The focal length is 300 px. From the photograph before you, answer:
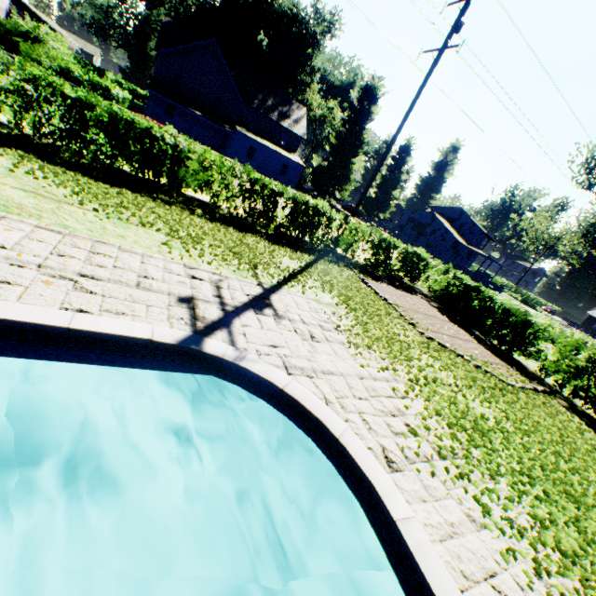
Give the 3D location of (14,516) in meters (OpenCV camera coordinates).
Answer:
(-3.84, 2.96, 4.04)

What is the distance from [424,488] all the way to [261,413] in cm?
225

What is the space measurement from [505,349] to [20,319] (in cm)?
1454

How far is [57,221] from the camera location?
5.15 metres

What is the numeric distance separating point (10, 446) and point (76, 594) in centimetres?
199

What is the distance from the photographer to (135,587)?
394 centimetres

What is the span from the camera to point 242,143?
37906 mm

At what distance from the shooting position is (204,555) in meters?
4.56

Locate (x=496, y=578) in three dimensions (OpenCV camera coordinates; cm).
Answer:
(199, 282, 299)

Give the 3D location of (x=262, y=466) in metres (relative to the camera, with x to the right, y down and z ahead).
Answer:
(-0.53, 2.50, 4.43)

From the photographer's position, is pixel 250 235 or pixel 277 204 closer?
pixel 250 235

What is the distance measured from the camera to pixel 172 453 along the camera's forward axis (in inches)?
186

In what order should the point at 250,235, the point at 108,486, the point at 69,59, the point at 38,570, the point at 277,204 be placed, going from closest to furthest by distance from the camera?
the point at 38,570, the point at 108,486, the point at 250,235, the point at 277,204, the point at 69,59

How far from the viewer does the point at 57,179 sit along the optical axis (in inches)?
266

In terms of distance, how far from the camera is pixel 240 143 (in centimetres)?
3781

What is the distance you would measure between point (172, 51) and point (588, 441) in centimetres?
4781

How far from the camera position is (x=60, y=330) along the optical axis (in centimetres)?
321

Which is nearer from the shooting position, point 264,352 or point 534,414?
point 264,352

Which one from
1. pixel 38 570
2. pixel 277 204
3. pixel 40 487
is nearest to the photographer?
pixel 38 570

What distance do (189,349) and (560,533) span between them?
17.9 feet

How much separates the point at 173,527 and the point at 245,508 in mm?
1168

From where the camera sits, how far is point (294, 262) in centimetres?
977
